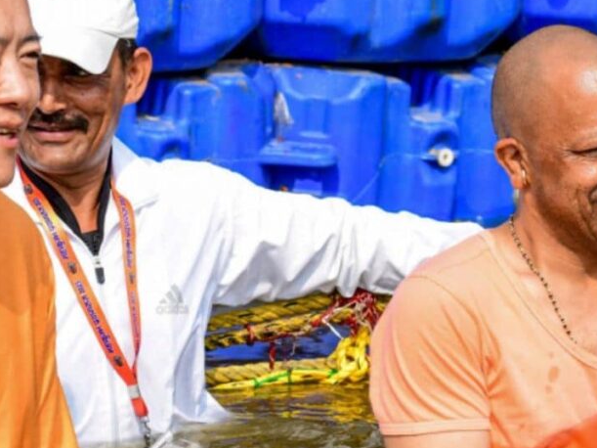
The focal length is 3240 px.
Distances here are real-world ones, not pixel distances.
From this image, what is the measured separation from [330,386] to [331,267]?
118cm

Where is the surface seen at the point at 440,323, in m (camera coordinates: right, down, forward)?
(0.31, 0.22, 7.05)

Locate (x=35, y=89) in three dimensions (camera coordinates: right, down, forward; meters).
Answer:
(-0.48, -0.25, 5.94)

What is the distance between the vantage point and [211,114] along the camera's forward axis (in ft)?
39.0

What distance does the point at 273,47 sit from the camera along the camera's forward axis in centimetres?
1237

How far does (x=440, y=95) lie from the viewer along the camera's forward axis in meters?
13.3

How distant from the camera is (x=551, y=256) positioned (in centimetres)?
725

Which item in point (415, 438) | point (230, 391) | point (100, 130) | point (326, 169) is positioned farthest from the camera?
point (326, 169)

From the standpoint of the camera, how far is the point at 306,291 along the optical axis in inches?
362

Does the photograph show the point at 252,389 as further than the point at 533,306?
Yes

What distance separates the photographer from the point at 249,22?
11.9m

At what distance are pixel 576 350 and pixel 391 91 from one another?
227 inches

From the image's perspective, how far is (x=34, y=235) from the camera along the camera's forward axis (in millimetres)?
6381

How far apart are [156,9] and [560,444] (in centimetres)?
436

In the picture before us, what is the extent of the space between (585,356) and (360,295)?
2.27 meters

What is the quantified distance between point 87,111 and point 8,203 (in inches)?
73.4

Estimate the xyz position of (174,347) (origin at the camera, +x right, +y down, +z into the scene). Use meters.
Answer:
(-0.33, 0.33, 8.53)

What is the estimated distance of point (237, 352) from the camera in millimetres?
11281

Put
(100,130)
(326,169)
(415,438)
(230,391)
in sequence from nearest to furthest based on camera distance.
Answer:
1. (415,438)
2. (100,130)
3. (230,391)
4. (326,169)

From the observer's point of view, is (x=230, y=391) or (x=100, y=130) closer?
(x=100, y=130)

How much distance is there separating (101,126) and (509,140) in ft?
4.71

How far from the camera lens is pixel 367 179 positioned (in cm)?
1279

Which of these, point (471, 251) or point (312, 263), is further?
point (312, 263)
